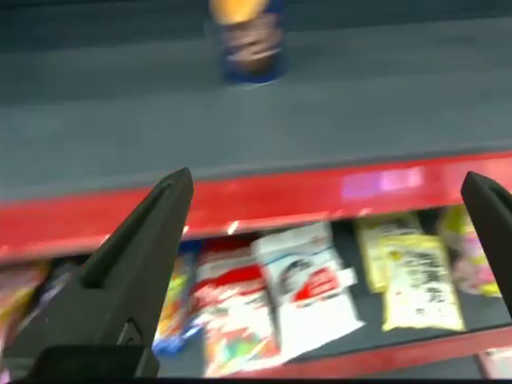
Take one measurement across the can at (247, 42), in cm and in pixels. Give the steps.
Real size ≈ 6.2 cm
Edges: (220, 42), (282, 42)
Size in the image = 282 − 220 = 62 px
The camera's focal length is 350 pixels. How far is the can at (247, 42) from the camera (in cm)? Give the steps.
Depth = focal length × real size ÷ size in the image = 350 × 6.2 ÷ 62 = 35.0 cm
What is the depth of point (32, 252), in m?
0.27
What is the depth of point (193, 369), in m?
0.56
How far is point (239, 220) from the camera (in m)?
0.28
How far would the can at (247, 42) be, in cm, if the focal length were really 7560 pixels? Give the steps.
Depth = focal length × real size ÷ size in the image = 7560 × 6.2 ÷ 62 = 756.0 cm
